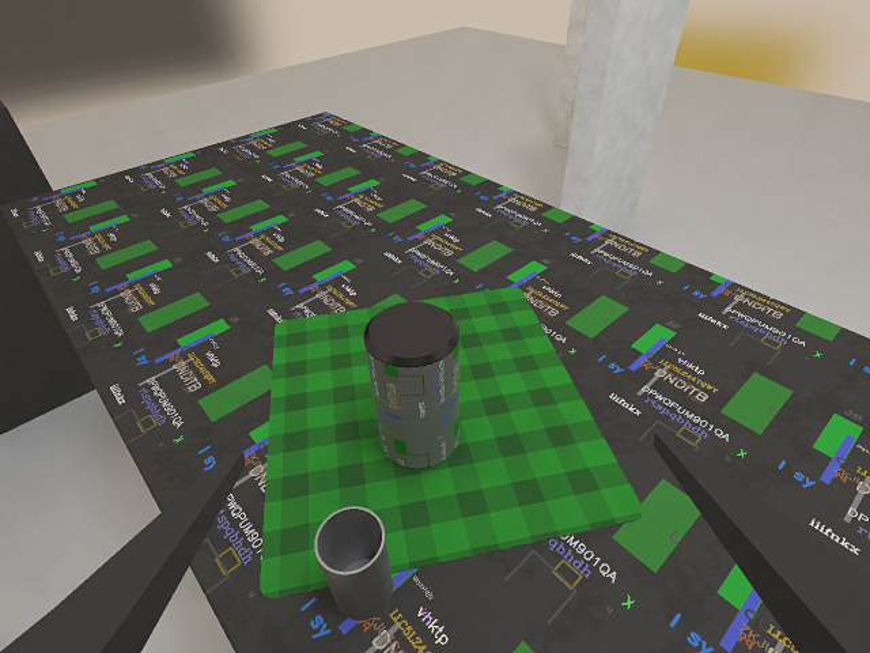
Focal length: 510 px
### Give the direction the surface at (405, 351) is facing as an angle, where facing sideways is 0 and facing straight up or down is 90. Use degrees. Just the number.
88

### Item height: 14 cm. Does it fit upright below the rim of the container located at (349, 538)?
no

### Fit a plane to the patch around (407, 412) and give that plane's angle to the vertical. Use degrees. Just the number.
0

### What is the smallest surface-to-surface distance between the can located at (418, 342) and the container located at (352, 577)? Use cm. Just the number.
7

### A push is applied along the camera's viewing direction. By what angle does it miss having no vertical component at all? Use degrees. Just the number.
41

